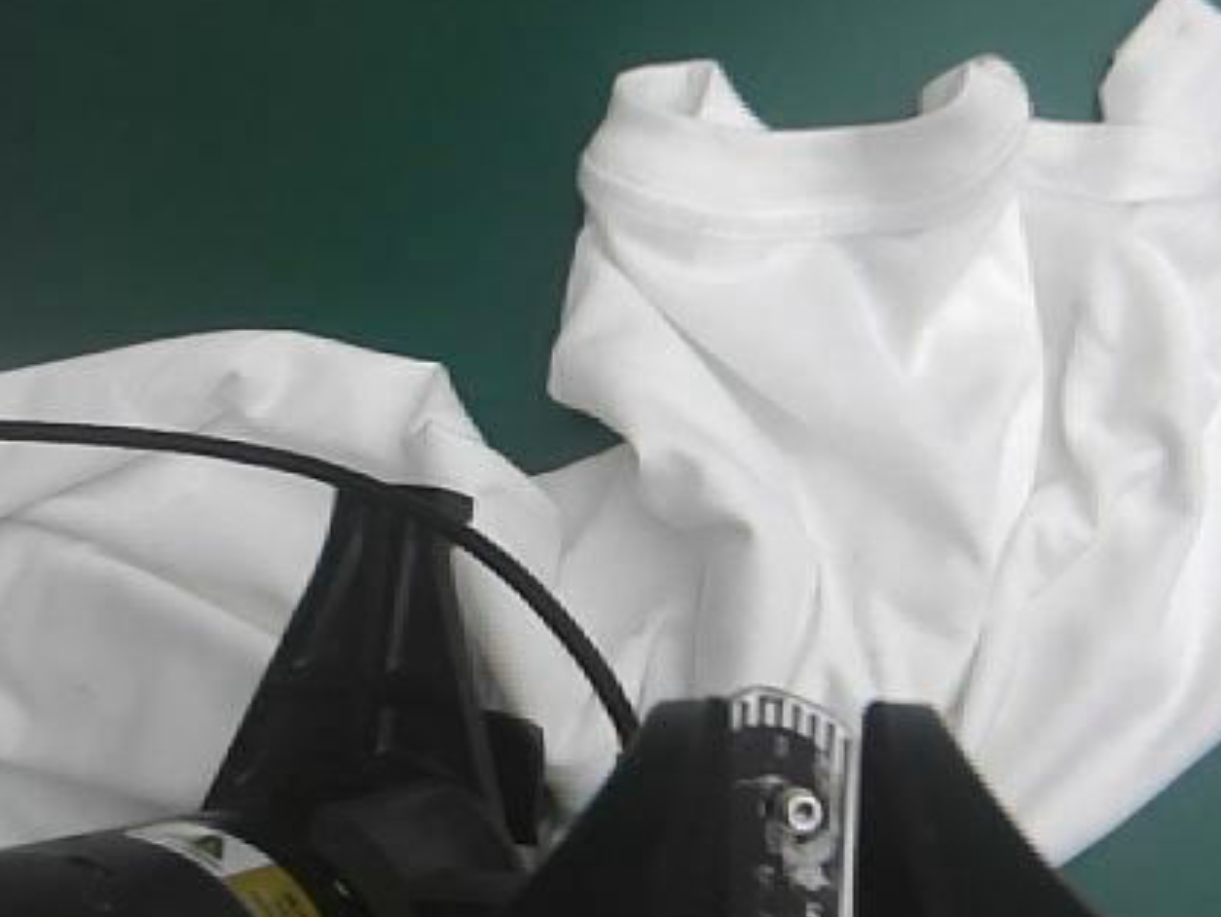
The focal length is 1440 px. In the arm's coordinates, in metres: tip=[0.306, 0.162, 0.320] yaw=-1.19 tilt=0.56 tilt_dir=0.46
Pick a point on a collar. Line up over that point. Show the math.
Collar: pixel (944, 156)
Where the gripper would land: (822, 741)
Gap right in the image ≈ 0.028 m
Gap up in the image ≈ 0.149 m
Image right, in the arm's axes = (cos(yaw), sin(yaw)) = (cos(-1.19), sin(-1.19)) = (0.372, -0.928)
Image up, in the arm's axes = (-sin(yaw), cos(yaw)) = (0.928, 0.372)
Move = gap right * image right + gap up * image up = 0.028 * (0.372, -0.928) + 0.149 * (0.928, 0.372) = (0.149, 0.029) m
Goal = tip + move = (0.306, 0.162) + (0.149, 0.029) = (0.455, 0.191) m
Length of the move = sqrt(0.149^2 + 0.029^2) = 0.152 m
Lined up before moving (within 0.02 m)? 0.152 >= 0.02, so no
